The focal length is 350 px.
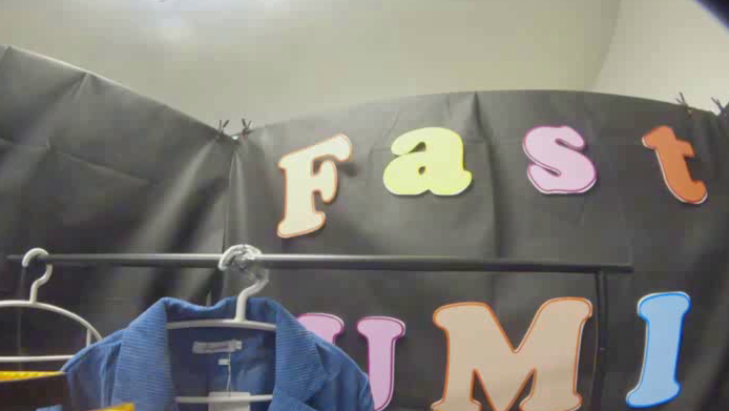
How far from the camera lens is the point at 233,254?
0.340 metres

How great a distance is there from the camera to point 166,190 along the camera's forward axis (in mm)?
923

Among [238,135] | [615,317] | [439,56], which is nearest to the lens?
[615,317]

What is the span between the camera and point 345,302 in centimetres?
81.0

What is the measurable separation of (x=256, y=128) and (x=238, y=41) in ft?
1.980

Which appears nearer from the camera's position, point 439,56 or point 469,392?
point 469,392

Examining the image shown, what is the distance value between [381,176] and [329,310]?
44.1 centimetres

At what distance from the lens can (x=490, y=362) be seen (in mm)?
604

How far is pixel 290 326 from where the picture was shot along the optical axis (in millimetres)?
318

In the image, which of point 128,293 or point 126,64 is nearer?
point 128,293

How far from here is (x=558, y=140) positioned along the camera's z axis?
0.804 m

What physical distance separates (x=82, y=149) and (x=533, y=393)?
53.41 inches

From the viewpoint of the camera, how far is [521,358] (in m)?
0.583

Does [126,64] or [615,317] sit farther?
[126,64]

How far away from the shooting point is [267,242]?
99.9 cm

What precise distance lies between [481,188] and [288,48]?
109.4cm

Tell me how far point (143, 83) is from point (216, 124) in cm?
65.2

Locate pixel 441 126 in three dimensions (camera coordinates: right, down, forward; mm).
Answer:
(226, -270, 949)

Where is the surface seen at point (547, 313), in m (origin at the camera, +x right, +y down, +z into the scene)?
(0.396, 0.233, 0.598)

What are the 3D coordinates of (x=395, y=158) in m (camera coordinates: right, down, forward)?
(0.089, -0.156, 0.953)

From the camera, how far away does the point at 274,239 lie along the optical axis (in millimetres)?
992

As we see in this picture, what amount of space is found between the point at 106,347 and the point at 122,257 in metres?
0.164

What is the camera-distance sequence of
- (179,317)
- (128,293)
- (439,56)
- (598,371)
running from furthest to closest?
(439,56)
(128,293)
(598,371)
(179,317)
